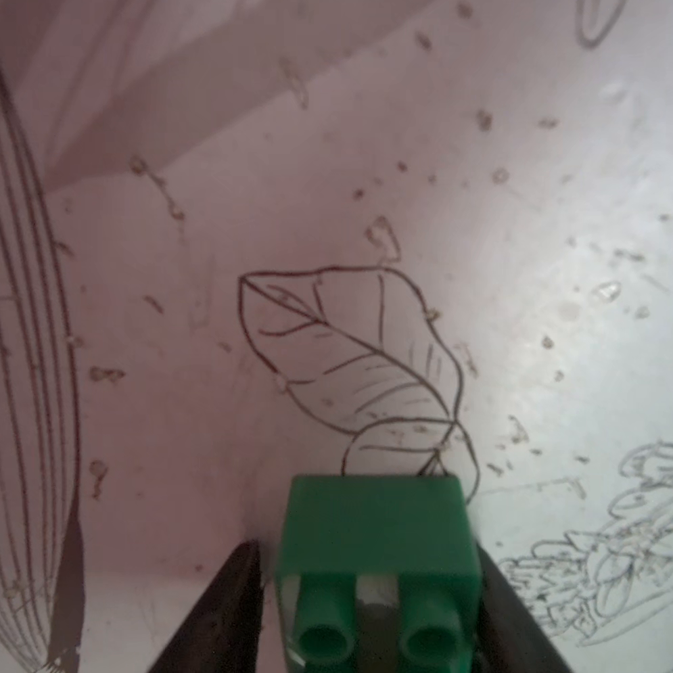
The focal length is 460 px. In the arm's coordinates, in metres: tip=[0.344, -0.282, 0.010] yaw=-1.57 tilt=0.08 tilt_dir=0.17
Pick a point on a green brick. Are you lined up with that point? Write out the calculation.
Green brick: pixel (379, 526)
Where the gripper would land: (364, 571)
Offset right in the image ~ 0.002 m
Offset up in the image ~ 0.022 m
Image right, in the arm's axes = (cos(yaw), sin(yaw)) = (cos(-1.57), sin(-1.57)) = (0.001, -1.000)
Image up, in the arm's axes = (-sin(yaw), cos(yaw)) = (1.000, 0.001)
Move = offset right * image right + offset up * image up = 0.002 * (0.001, -1.000) + 0.022 * (1.000, 0.001) = (0.022, -0.002) m
Goal = tip + move = (0.344, -0.282) + (0.022, -0.002) = (0.366, -0.284) m
Length of the move = sqrt(0.022**2 + (-0.002)**2) = 0.022 m
Lined up (within 0.02 m)? 0.022 >= 0.02, so no
